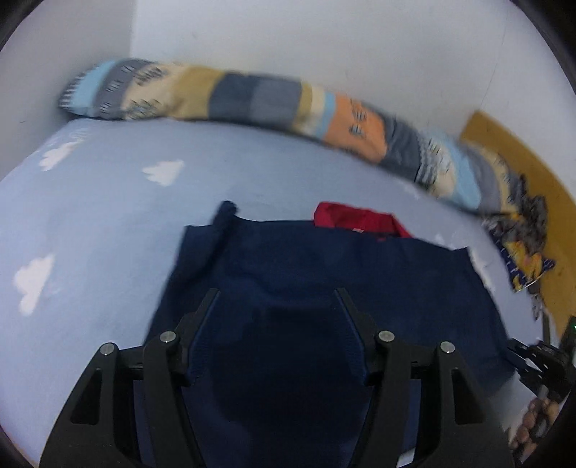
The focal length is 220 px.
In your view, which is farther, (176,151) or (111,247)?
(176,151)

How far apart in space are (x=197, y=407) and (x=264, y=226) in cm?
22.1

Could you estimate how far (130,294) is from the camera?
0.215m

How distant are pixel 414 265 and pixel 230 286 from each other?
0.264 meters

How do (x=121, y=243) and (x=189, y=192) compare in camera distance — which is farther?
(x=189, y=192)

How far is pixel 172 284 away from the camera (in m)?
0.202

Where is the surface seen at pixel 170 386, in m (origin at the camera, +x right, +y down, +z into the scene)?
(-0.033, 0.045, 0.050)

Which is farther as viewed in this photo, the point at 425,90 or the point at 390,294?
the point at 425,90

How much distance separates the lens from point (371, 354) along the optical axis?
6.8cm

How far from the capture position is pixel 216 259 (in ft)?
0.763

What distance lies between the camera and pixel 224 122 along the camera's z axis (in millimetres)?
510

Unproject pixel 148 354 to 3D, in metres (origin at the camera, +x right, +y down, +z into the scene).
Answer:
(-0.046, 0.042, 0.060)

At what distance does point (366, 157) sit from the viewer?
1.735ft

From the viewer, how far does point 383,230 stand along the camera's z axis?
334 millimetres

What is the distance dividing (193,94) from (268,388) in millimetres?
593

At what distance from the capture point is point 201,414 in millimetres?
141

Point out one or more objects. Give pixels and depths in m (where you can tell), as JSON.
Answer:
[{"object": "cloud-print sheet", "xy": [107, 201], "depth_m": 0.283}, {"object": "striped bolster", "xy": [252, 97], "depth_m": 0.450}, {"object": "red garment", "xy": [360, 219], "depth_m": 0.339}, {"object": "wooden board", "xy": [523, 169]}]

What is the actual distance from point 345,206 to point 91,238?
1.300 feet
